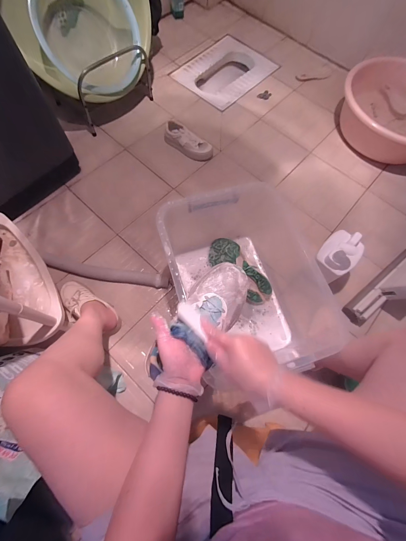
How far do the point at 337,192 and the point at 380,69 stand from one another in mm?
660

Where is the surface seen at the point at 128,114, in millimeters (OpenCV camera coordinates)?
(-352, -739, 1173)

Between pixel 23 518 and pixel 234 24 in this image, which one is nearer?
pixel 23 518

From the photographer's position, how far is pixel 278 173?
1.071 meters

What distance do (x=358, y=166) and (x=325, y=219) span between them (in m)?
0.351

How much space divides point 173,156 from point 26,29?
593 millimetres

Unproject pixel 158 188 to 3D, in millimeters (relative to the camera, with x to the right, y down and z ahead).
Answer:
(-184, -336, 1022)

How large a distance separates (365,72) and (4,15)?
4.748 ft

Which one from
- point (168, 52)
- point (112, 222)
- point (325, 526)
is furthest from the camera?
point (168, 52)

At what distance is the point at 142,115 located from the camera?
117.0cm

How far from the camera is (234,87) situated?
4.240 feet

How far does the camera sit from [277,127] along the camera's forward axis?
46.80 inches

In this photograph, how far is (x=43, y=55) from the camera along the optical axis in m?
0.865

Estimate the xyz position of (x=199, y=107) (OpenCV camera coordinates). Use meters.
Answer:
(-0.019, -0.814, 1.238)

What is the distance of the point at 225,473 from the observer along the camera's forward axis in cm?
39.7

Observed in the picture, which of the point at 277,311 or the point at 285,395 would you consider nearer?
the point at 285,395

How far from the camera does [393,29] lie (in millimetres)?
1167

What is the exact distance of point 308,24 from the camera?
1.345 metres

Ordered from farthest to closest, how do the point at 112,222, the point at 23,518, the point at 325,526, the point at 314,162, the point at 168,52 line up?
the point at 168,52 > the point at 314,162 > the point at 112,222 > the point at 23,518 > the point at 325,526

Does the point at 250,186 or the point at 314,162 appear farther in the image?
the point at 314,162

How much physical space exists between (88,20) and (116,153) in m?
0.520

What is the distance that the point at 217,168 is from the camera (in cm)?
107.9

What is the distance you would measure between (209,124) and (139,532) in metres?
1.391
